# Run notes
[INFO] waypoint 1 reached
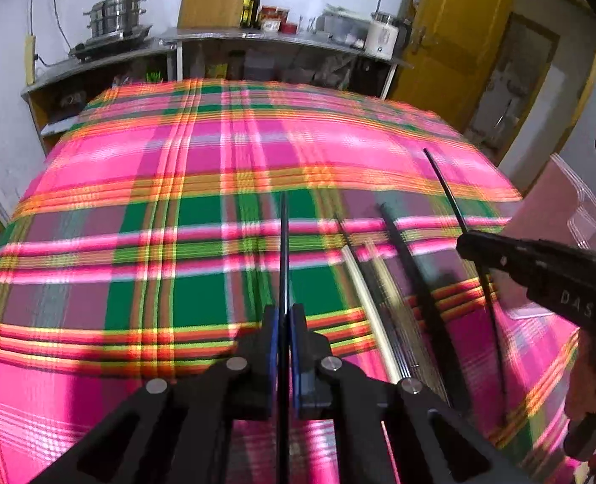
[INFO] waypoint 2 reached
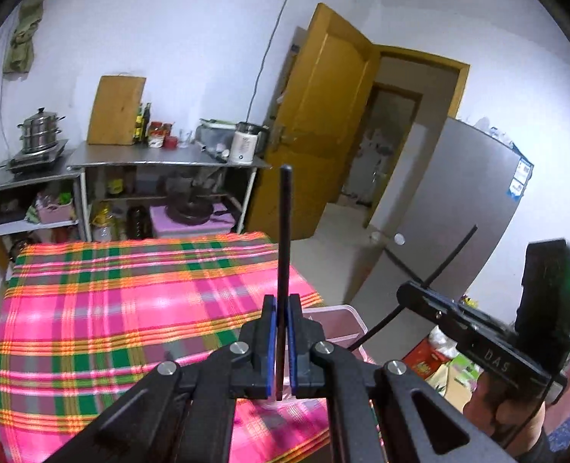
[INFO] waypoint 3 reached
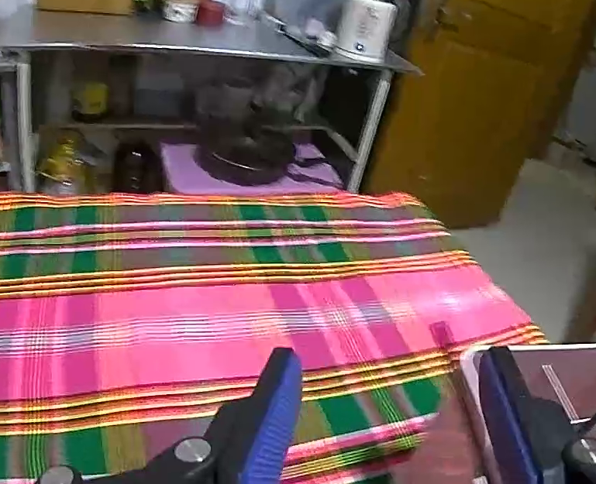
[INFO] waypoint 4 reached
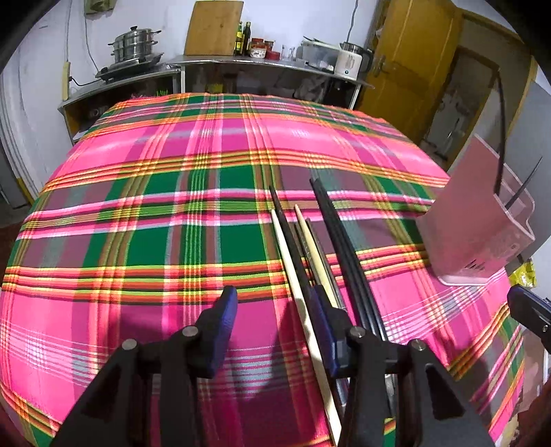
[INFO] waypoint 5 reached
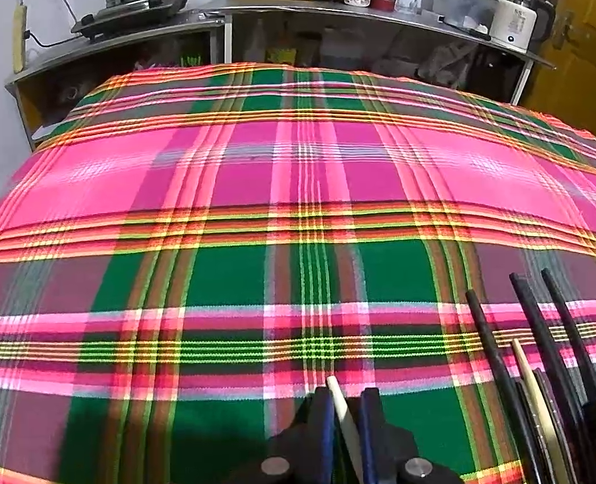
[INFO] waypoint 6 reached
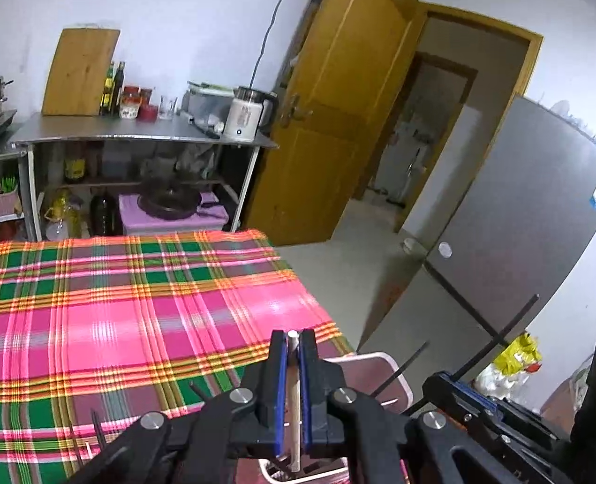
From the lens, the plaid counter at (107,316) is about 33 cm away.
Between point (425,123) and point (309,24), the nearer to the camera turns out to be point (309,24).
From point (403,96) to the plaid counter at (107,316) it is 346 cm.
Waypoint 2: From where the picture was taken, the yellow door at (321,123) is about 160 cm away.
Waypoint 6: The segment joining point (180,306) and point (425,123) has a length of 382 cm.
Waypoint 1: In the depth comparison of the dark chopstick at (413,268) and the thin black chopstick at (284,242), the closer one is the thin black chopstick.
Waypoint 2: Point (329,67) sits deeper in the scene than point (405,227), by 28 cm.
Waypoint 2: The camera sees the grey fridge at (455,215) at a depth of 85 cm.
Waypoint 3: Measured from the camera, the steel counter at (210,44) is 112 cm away.
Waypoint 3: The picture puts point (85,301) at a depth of 40 cm.
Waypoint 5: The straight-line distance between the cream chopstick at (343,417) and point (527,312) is 11 cm.
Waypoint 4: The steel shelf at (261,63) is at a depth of 79 cm.
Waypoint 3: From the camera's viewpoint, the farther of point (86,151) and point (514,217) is point (514,217).
